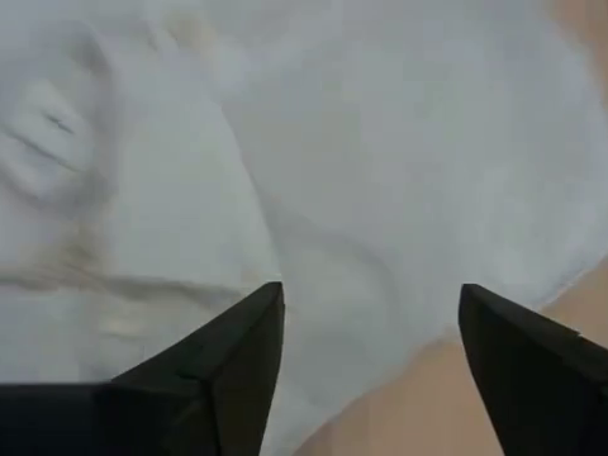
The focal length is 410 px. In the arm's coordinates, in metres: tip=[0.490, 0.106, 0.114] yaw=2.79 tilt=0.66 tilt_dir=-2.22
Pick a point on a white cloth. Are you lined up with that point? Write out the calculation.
White cloth: pixel (316, 151)
Spot straight below the gripper: (317, 326)
Gap right in the image ≈ -0.004 m
Gap up in the image ≈ 0.096 m
Image right, in the arm's axes = (cos(yaw), sin(yaw)) = (cos(2.79), sin(2.79)) = (-0.939, 0.344)
Image up, in the arm's axes = (-sin(yaw), cos(yaw)) = (-0.344, -0.939)
Move = gap right × image right + gap up × image up = -0.004 × (-0.939, 0.344) + 0.096 × (-0.344, -0.939) = (-0.029, -0.092) m
New position = tip + move = (0.490, 0.106) + (-0.029, -0.092) = (0.461, 0.014) m
Distance to move = √((-0.029)² + (-0.092)²) = 0.096 m
Lined up (within 0.02 m)? 0.096 ≥ 0.02, so no
